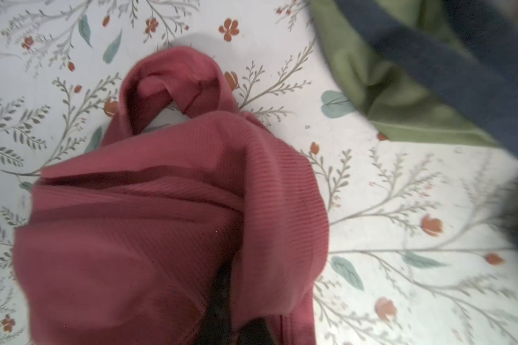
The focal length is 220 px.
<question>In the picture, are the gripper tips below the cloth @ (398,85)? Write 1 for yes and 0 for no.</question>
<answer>1</answer>
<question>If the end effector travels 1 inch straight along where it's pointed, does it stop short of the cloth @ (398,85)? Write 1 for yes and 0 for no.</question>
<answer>1</answer>
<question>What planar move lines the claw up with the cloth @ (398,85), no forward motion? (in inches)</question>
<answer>right: 3.4; up: 2.7</answer>
